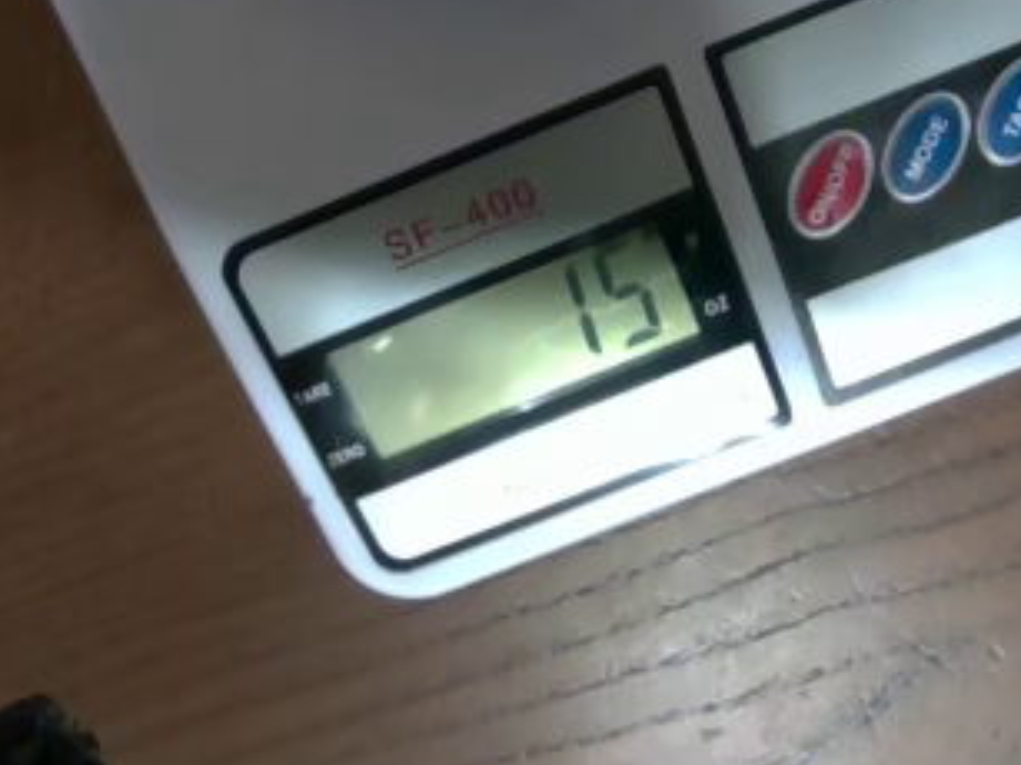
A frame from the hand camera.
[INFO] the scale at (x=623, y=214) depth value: 152mm
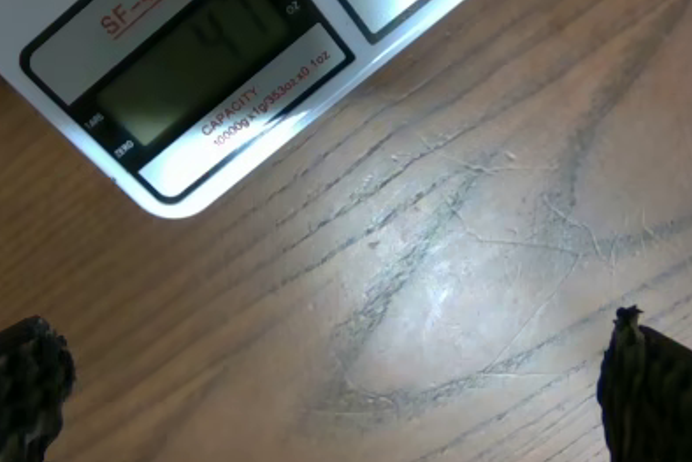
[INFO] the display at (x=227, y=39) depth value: 149mm
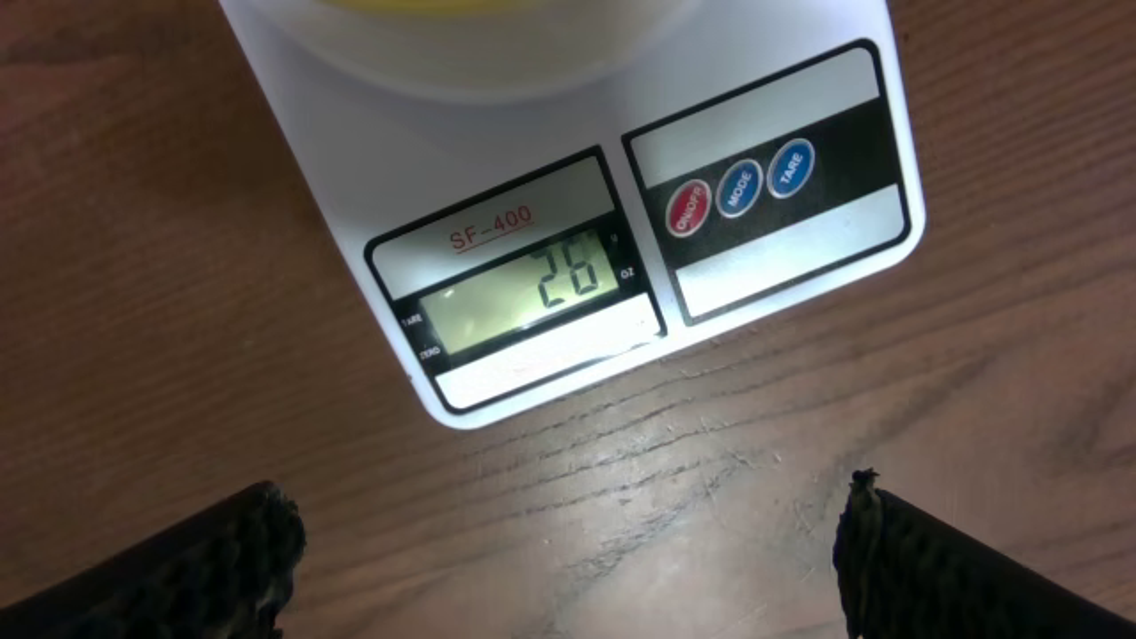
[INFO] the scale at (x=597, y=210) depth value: 151mm
